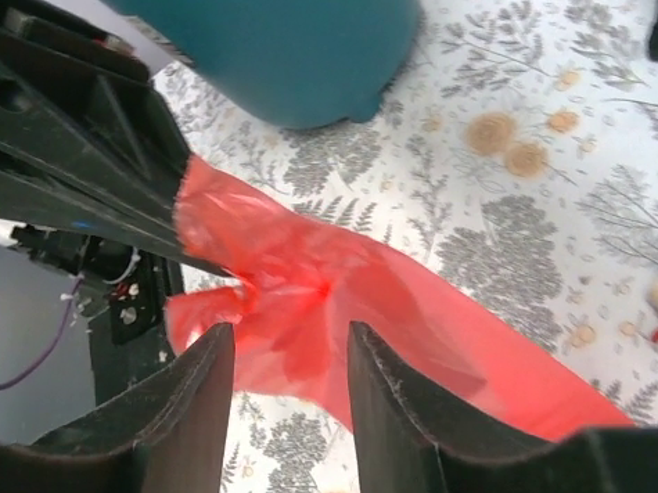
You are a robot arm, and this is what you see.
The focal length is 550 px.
- deeper object, pixel [626, 251] vs pixel [137, 489]: pixel [626, 251]
- more remote of pixel [207, 382] and pixel [452, 53]: pixel [452, 53]
- pixel [207, 382] → pixel [626, 251] length (mm): 349
- pixel [648, 215] distance from viewpoint (mm): 373
- measured depth of pixel [310, 429] (mm): 439
- pixel [416, 204] z distance from camera (mm): 466
- pixel [416, 204]–pixel [452, 53] distance (mm): 149
